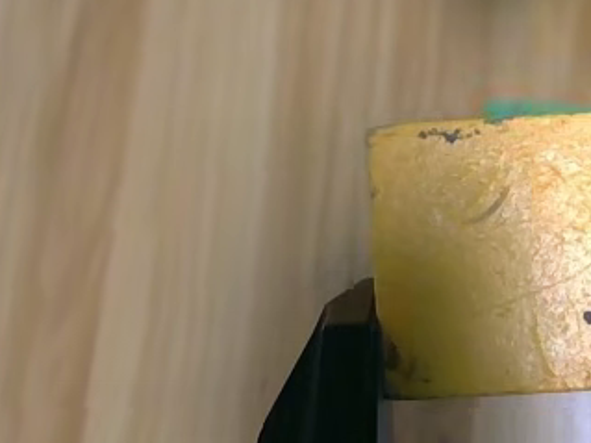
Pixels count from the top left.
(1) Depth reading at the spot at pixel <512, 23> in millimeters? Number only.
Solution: 257
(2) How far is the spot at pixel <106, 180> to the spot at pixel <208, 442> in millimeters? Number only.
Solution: 103
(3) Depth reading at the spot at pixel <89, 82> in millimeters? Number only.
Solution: 292
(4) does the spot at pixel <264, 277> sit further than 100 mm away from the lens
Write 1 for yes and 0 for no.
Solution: 1
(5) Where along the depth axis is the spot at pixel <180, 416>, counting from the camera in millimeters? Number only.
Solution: 259
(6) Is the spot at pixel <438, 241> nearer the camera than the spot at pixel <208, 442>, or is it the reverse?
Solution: spot at pixel <438, 241>
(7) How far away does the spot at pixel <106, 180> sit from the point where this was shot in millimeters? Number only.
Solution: 284
